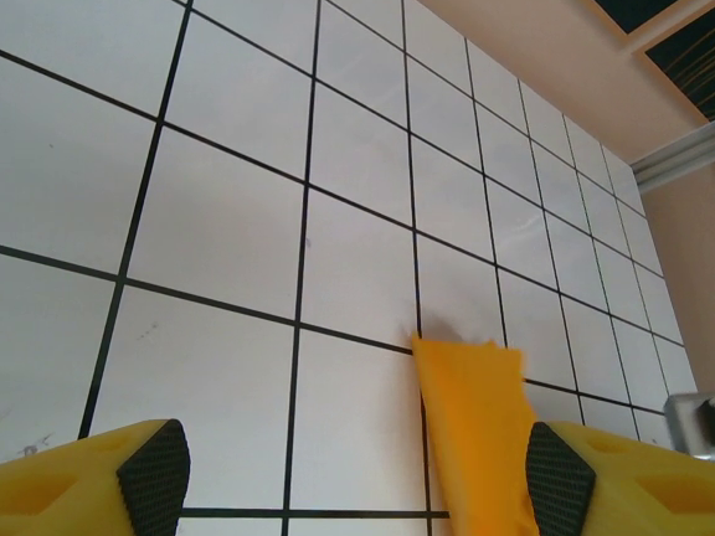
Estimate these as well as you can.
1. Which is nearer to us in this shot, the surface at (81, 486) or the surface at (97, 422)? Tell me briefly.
The surface at (81, 486).
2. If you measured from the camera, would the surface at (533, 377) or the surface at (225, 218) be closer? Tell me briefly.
The nearer one is the surface at (225, 218).
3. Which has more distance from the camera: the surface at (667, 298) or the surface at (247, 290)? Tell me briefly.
It would be the surface at (667, 298).
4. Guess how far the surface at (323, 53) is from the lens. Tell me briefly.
Approximately 0.394 meters.
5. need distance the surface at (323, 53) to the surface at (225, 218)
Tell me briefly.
Somewhere around 0.189 meters.
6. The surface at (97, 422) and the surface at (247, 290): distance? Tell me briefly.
Around 0.099 meters.
